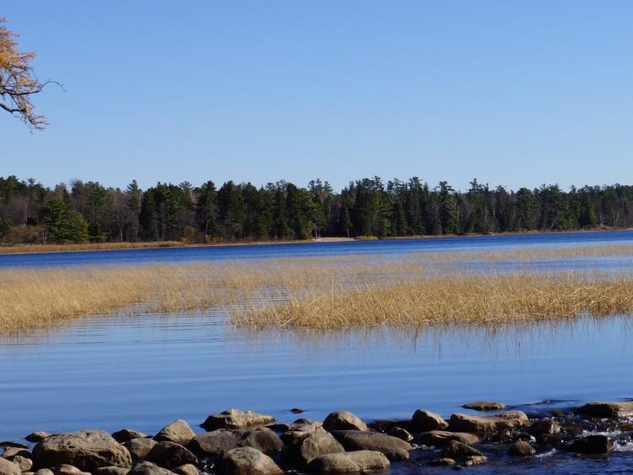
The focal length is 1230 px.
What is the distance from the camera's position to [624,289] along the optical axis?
4020 centimetres

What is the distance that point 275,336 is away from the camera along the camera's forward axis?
34000mm

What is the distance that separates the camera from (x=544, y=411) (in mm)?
19731

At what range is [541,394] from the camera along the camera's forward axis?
864 inches

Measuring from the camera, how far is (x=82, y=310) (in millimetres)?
44161

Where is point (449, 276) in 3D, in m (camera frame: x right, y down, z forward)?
(5.17, 1.54, 47.92)

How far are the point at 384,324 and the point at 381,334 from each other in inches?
75.3

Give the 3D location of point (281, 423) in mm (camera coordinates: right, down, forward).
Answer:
(-515, 2918, 19830)

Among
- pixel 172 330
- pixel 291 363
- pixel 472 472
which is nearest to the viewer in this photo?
pixel 472 472

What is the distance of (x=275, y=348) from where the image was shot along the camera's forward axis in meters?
31.4

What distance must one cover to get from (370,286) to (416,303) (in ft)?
22.2

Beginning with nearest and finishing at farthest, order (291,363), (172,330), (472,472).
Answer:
(472,472)
(291,363)
(172,330)

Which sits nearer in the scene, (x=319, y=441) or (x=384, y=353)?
(x=319, y=441)

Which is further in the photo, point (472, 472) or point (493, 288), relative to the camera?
point (493, 288)

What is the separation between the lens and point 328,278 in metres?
51.4

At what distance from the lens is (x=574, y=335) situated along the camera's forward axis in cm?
3114

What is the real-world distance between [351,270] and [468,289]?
17033 millimetres

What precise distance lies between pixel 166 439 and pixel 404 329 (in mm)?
17059

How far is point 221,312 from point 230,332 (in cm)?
647

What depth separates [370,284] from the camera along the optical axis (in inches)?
1806

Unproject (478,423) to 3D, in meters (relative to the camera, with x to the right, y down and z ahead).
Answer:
(2.37, 2.72, 18.01)

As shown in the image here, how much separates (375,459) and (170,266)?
216ft
